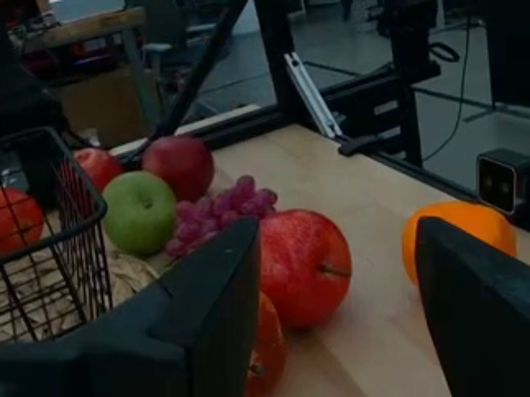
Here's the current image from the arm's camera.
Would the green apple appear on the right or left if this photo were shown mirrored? Right
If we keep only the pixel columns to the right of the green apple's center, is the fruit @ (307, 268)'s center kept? Yes
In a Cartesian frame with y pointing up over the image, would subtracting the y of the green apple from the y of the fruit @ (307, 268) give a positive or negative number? Negative
